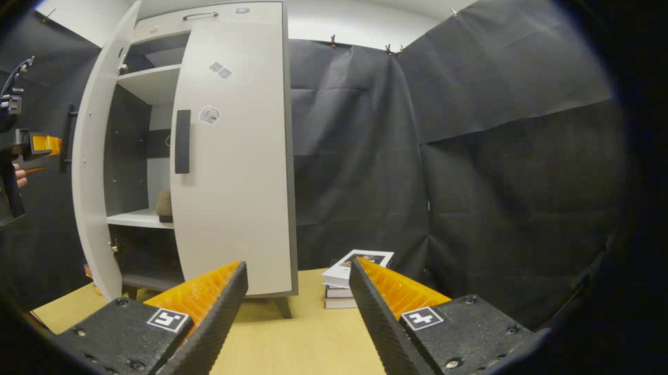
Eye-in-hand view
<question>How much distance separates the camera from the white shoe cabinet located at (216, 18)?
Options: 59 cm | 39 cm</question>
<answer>39 cm</answer>
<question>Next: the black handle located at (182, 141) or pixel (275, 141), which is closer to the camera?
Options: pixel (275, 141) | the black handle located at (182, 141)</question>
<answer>the black handle located at (182, 141)</answer>
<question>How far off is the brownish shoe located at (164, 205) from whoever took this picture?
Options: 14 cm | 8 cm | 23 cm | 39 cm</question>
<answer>39 cm</answer>
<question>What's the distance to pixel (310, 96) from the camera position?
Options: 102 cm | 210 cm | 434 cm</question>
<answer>102 cm</answer>
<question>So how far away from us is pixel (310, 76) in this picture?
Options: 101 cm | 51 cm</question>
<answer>101 cm</answer>
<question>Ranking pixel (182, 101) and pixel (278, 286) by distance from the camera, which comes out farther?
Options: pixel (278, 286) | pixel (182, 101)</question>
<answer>pixel (278, 286)</answer>
